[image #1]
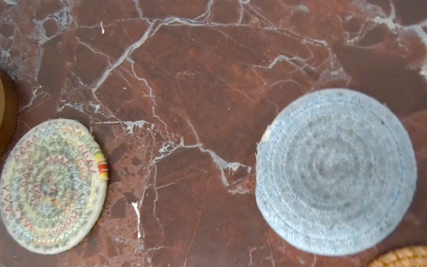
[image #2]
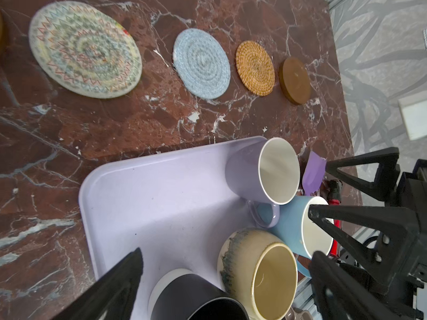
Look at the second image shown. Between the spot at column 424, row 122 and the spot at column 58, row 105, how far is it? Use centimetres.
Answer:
about 34.2 centimetres
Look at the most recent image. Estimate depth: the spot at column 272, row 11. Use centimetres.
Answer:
about 41.7 centimetres
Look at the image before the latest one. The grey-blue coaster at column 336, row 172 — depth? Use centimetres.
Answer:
about 16.2 centimetres
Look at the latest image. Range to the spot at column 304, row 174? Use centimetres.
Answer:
about 39.4 centimetres
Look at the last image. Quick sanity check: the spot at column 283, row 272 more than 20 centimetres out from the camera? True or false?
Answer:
true
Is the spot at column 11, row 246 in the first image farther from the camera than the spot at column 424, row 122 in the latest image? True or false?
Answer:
true
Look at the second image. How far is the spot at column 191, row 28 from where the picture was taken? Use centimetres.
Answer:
about 29.4 centimetres
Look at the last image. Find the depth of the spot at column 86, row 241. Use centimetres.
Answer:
about 20.7 centimetres
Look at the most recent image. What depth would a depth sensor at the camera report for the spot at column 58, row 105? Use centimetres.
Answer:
about 20.8 centimetres
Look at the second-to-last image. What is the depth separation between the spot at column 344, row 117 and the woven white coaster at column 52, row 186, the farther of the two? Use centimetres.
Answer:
about 6.3 centimetres
